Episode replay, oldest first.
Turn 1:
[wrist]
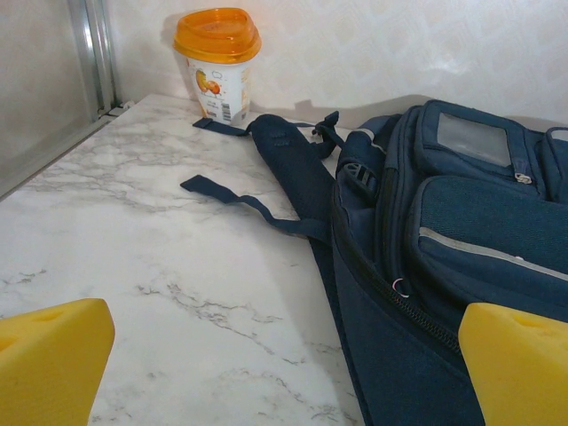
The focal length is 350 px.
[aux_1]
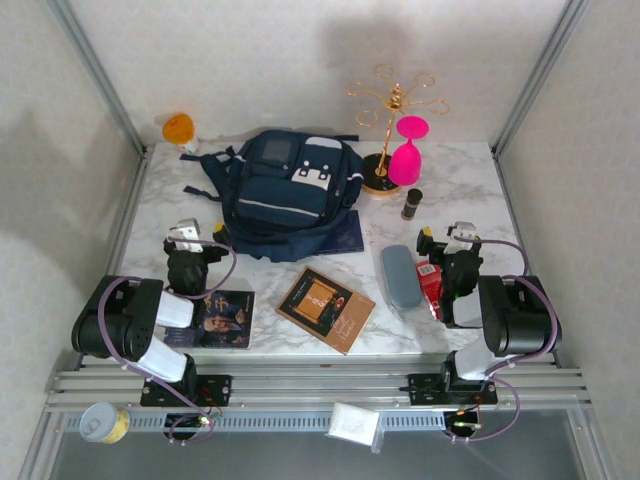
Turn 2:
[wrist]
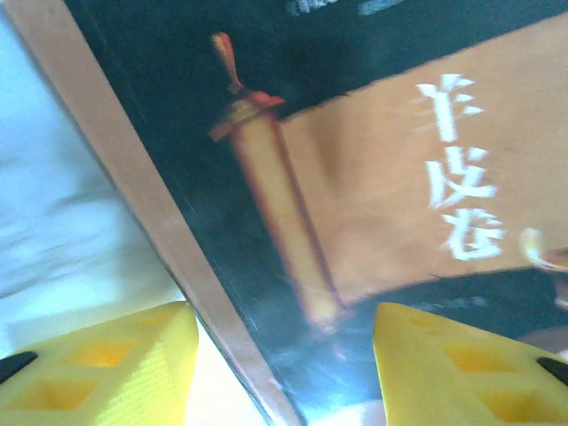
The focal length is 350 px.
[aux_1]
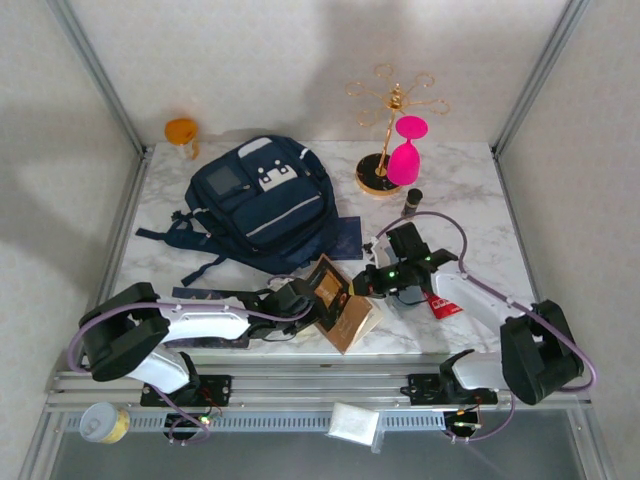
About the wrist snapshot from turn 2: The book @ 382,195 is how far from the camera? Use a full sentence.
The depth of the book @ 382,195 is 97 mm.

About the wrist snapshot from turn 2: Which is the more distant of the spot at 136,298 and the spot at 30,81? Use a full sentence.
From the camera's viewpoint, the farther of the spot at 136,298 and the spot at 30,81 is the spot at 136,298.

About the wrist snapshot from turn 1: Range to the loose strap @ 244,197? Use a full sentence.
Relative to the camera, the loose strap @ 244,197 sits at a depth of 311 mm.

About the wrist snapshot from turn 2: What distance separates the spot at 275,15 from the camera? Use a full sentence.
The distance from the camera to the spot at 275,15 is 75 mm.

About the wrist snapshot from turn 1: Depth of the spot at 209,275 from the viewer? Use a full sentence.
The distance between the lens and the spot at 209,275 is 248 mm.

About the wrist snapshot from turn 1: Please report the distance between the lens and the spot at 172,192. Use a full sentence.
The scene depth at the spot at 172,192 is 319 mm.

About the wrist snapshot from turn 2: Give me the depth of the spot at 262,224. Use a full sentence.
The distance from the camera to the spot at 262,224 comes out to 96 mm.

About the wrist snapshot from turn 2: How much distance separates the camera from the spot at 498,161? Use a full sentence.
From the lens, the spot at 498,161 is about 95 mm away.

